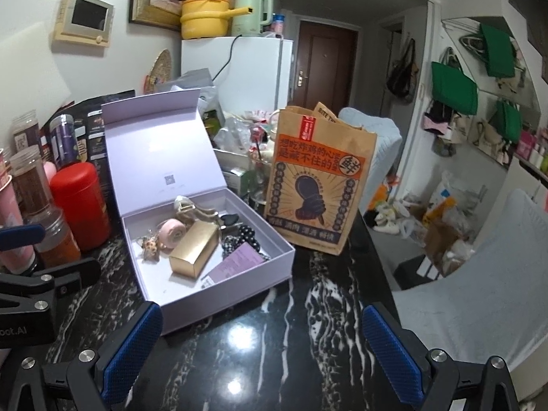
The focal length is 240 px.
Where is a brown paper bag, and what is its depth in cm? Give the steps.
Pixel: (321, 161)
Edge pixels: (272, 164), (363, 188)
Size in the image = sqrt((363 - 272)^2 + (188 - 164)^2) = 94 px
Physical size: about 14.9 cm
Depth = focal length * physical size / size in the image = 240 * 14.9 / 94 = 38.0 cm
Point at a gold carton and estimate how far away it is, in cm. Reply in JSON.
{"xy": [187, 260], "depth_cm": 34.6}
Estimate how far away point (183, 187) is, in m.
0.45
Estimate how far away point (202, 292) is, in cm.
28.7
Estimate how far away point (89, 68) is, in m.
0.45
